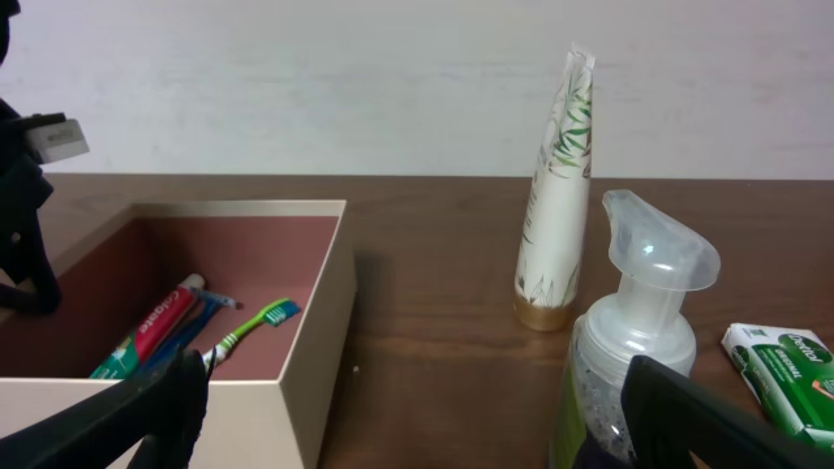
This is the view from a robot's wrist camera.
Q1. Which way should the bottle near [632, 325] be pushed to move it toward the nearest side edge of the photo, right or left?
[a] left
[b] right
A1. b

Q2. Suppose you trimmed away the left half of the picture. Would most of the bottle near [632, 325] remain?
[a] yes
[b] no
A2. a

